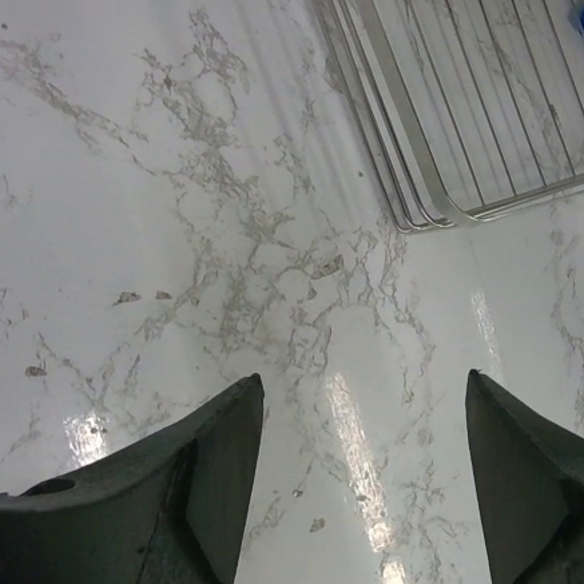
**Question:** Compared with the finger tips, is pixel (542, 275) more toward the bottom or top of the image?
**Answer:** Top.

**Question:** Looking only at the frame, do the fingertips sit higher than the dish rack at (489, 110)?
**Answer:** No.

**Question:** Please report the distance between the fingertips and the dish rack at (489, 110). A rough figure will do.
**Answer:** Roughly 33 centimeters.

